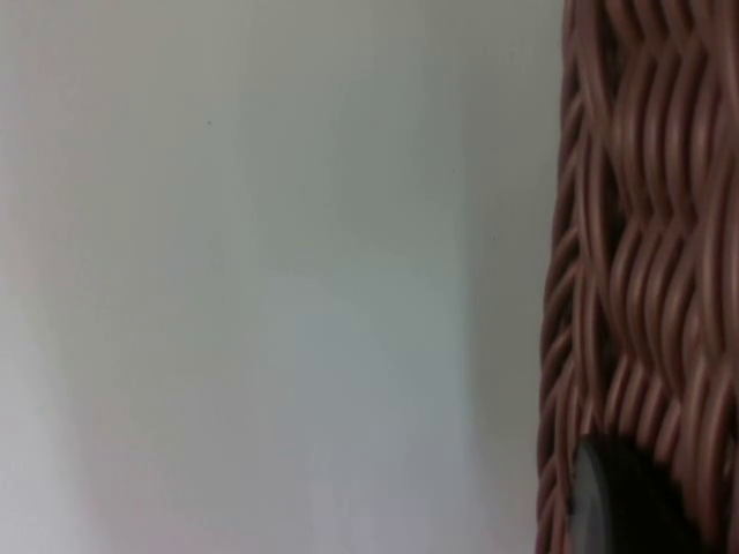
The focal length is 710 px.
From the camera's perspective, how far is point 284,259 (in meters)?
0.251

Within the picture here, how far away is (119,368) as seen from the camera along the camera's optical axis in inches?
9.20

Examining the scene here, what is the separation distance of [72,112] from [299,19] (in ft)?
0.261

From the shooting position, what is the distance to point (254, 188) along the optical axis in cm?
24.3

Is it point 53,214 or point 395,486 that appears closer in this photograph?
point 53,214

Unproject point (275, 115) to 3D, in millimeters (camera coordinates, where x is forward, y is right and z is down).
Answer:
(242, -34, -59)

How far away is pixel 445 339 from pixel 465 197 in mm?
57

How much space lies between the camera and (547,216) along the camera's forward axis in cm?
29.4

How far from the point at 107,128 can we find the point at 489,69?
0.140 meters

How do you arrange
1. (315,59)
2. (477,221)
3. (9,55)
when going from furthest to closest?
(477,221), (315,59), (9,55)

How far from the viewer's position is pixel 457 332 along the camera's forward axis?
0.936ft

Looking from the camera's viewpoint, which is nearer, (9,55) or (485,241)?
(9,55)

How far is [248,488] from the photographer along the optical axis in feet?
0.846

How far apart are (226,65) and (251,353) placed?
0.322 feet

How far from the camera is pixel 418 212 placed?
26.9cm

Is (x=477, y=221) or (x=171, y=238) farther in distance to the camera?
(x=477, y=221)

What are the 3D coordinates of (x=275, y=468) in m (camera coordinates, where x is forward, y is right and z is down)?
(0.261, -0.036, 0.066)

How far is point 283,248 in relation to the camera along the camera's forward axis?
0.250 meters

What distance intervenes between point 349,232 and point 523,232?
0.254 feet

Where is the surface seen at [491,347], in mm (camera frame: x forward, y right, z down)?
(293, 49, 24)

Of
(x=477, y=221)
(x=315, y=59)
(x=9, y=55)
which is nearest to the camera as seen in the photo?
(x=9, y=55)

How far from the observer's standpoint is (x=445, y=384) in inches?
11.27

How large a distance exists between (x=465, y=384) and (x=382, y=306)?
0.052 metres
